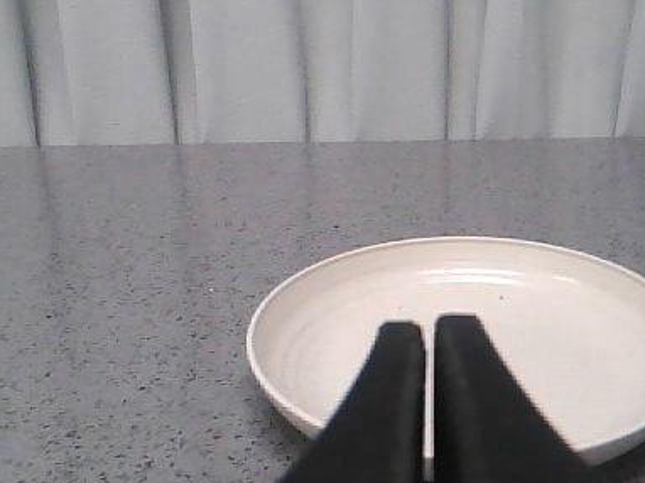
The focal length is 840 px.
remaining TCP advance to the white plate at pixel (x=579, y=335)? 0.240m.
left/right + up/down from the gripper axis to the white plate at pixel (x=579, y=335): Right: 0.078m, down: 0.150m.
